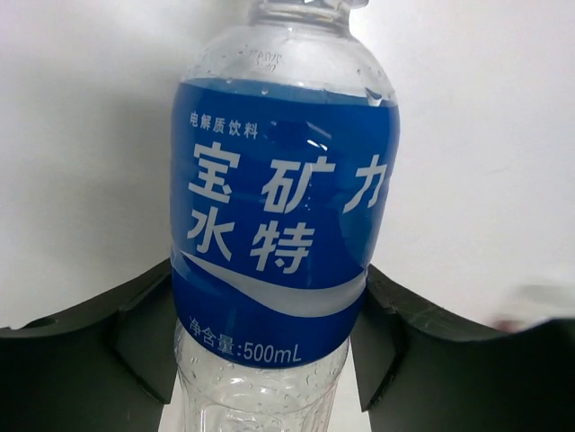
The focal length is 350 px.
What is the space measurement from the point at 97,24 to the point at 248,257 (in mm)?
129

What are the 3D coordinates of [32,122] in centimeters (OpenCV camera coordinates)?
(-10.9, -4.2, 15.3)

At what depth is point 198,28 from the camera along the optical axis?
6.00 inches

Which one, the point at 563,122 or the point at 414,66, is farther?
the point at 563,122

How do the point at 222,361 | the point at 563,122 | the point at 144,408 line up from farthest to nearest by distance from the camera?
1. the point at 563,122
2. the point at 222,361
3. the point at 144,408

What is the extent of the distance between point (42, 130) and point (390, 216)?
0.187 metres

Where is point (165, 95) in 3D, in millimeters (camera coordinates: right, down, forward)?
(-53, -57, 161)

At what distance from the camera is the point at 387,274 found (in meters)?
0.234

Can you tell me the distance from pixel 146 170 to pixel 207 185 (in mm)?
108

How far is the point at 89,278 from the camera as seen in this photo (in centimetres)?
18.8

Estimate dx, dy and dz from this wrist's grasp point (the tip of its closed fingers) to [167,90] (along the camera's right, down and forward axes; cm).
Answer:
(-4.6, -7.5, 1.1)

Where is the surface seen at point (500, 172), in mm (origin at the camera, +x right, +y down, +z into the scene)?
(140, -30, 222)

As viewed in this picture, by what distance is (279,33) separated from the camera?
0.267 feet

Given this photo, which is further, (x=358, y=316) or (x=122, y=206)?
(x=122, y=206)

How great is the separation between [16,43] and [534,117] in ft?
0.882

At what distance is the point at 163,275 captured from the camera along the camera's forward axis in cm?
10.7

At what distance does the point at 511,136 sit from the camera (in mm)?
213

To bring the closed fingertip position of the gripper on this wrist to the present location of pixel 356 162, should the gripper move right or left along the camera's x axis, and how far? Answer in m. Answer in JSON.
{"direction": "right", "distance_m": 0.022}

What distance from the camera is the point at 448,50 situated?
0.596ft

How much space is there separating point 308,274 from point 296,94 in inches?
1.57

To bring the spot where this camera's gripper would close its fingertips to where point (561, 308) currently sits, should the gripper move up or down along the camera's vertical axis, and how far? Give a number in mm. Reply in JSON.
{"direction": "down", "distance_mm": 58}

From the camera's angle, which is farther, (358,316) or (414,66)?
(414,66)

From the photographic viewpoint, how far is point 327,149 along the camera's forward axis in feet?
0.238

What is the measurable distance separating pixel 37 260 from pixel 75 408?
0.507 ft

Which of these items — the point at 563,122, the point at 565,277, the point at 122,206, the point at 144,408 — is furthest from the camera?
the point at 565,277

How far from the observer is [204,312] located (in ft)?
0.288

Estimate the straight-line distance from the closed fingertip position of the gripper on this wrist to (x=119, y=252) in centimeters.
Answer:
8.8
